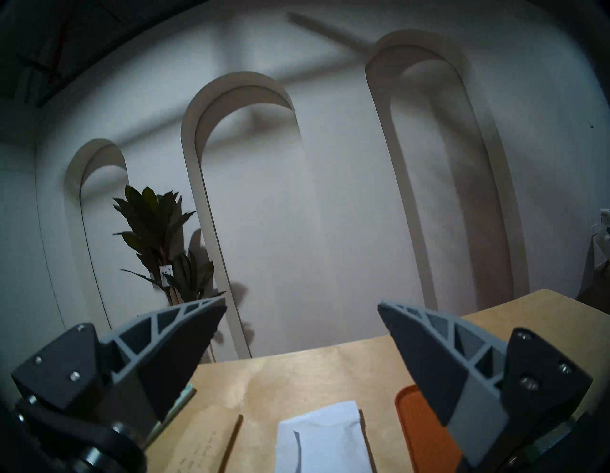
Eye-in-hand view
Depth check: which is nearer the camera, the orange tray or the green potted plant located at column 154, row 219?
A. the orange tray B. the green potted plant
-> A
